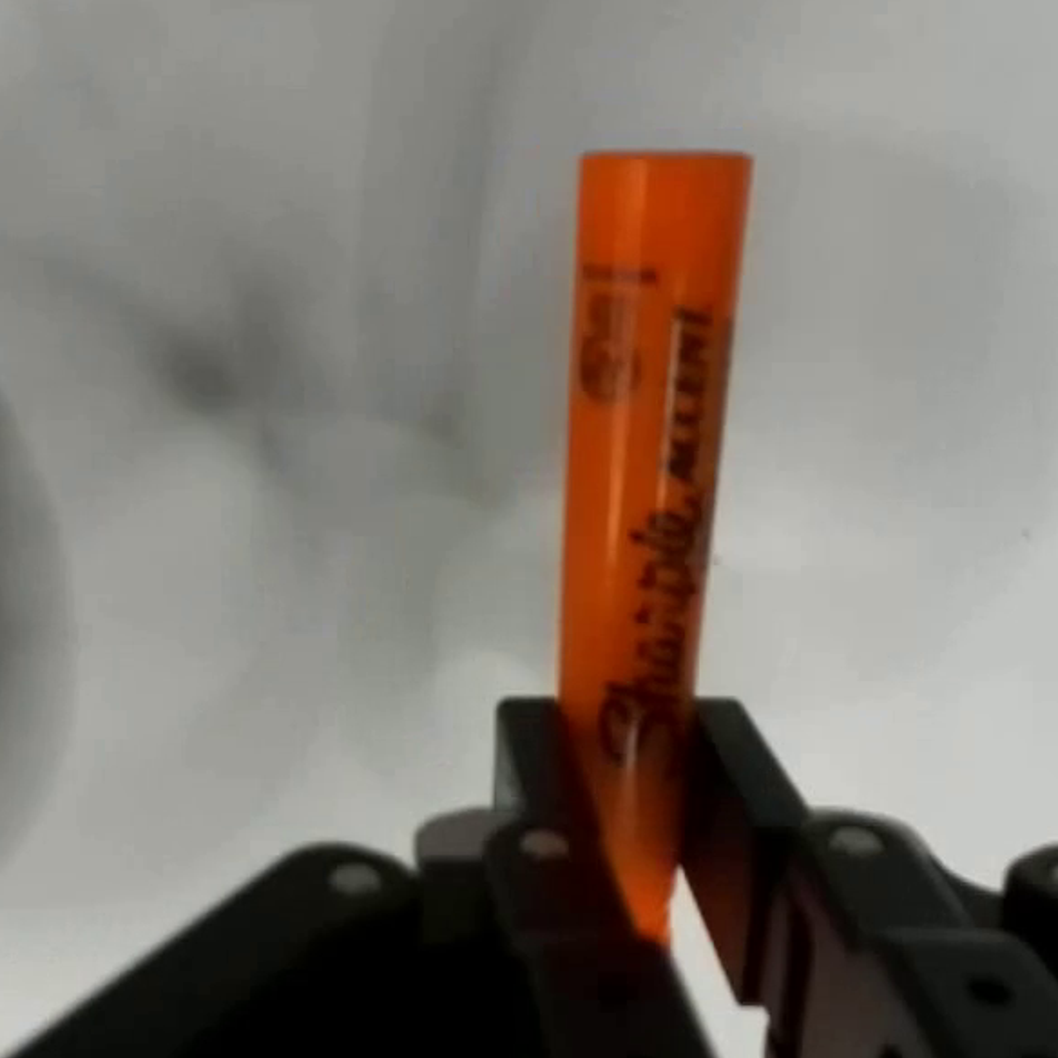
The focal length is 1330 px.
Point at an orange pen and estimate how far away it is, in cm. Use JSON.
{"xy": [660, 200], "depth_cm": 13.6}
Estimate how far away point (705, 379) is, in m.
0.144
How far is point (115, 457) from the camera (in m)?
0.232
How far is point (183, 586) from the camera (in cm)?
24.3
